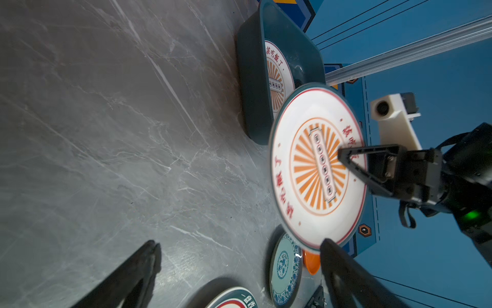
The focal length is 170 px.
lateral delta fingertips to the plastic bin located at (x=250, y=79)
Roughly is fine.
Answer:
right 0.02 metres
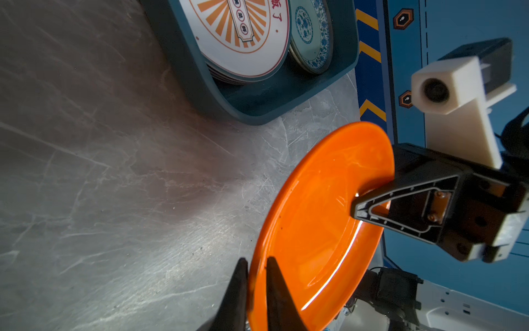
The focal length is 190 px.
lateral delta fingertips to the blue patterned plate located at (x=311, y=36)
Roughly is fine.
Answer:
right 0.10 metres
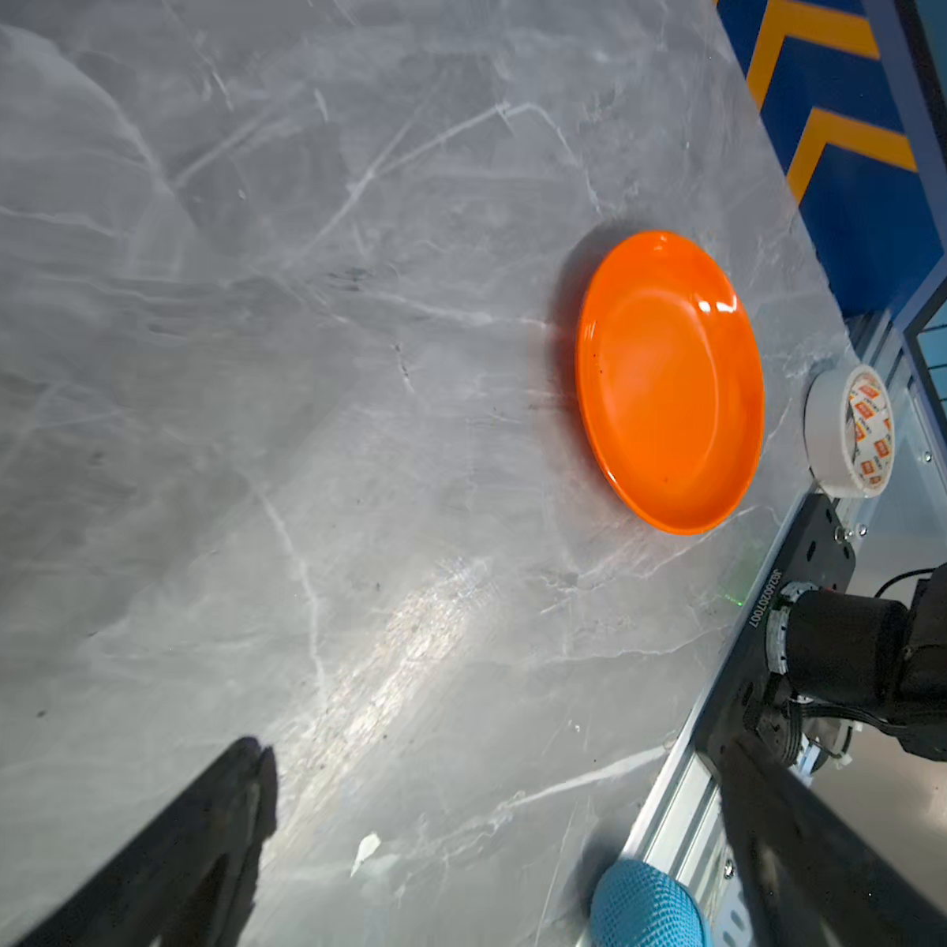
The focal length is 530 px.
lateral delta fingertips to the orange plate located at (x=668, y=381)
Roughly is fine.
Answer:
right 0.10 metres
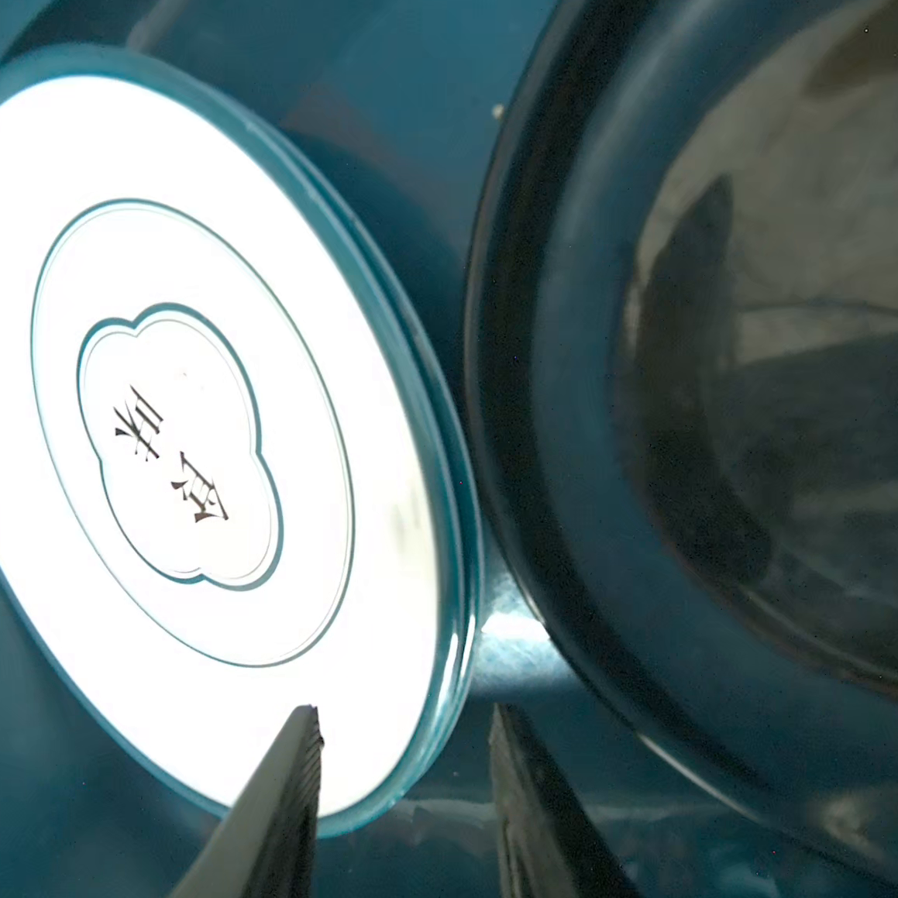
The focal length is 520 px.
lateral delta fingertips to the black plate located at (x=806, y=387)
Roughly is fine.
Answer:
right 0.06 metres
